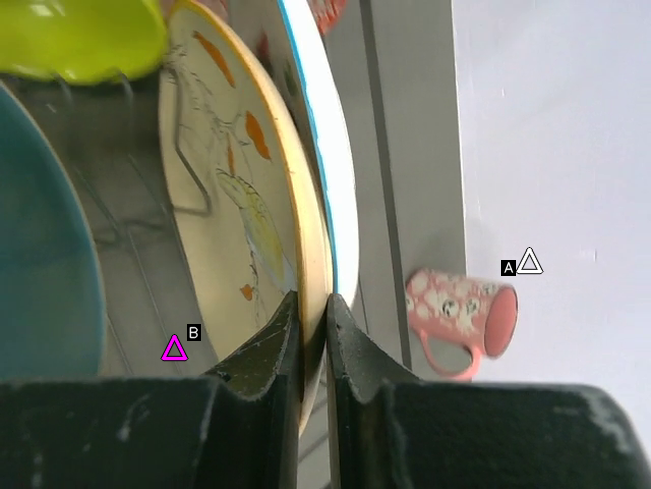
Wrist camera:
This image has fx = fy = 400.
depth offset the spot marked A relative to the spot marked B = 24 centimetres
